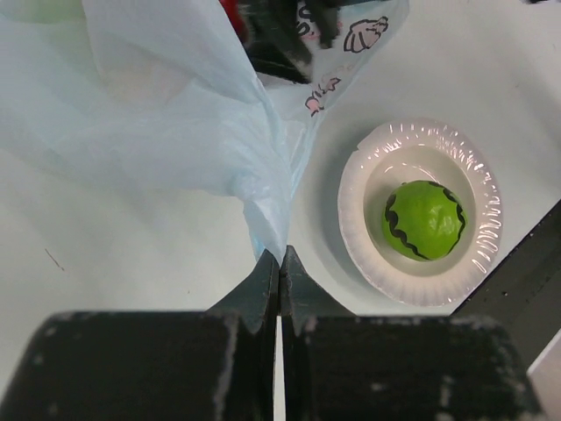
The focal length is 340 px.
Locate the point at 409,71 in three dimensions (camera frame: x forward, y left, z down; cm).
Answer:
(43.1, -15.8, -17.3)

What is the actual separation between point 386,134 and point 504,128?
0.210 meters

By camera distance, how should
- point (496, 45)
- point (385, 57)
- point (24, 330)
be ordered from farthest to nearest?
1. point (496, 45)
2. point (385, 57)
3. point (24, 330)

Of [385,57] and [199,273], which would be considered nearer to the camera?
[199,273]

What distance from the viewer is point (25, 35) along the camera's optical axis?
31.6cm

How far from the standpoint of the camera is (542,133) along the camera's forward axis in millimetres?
480

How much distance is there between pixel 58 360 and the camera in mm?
31

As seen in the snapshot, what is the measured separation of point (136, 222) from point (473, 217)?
372 mm

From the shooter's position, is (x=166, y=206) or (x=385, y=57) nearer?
(x=166, y=206)

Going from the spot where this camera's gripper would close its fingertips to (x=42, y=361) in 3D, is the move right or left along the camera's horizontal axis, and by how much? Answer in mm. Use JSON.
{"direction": "left", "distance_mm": 20}

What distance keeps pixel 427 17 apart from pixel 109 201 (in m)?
0.452

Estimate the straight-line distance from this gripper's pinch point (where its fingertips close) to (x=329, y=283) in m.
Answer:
0.232

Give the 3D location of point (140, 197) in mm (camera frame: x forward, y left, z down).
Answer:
(328, 141, -10)

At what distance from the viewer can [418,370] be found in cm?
3.0

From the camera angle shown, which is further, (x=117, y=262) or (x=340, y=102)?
(x=340, y=102)

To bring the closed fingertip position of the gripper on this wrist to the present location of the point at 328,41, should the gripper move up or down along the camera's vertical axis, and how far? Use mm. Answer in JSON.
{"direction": "up", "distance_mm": 140}

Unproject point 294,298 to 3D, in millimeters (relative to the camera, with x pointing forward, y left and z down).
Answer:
(88, -2, 23)

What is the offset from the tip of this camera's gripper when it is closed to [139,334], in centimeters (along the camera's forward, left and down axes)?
(-11.7, 1.2, -0.6)

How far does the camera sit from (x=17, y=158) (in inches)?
12.04

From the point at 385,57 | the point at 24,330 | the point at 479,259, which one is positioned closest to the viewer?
the point at 24,330

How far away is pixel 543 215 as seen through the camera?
46.3cm

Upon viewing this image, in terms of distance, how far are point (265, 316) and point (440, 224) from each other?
11.12 inches

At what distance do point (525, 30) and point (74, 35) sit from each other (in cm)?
58.8

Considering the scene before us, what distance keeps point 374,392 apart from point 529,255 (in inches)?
20.65

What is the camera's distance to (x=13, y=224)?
0.299 meters

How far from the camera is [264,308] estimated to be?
0.266ft

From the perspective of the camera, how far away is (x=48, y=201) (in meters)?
0.308
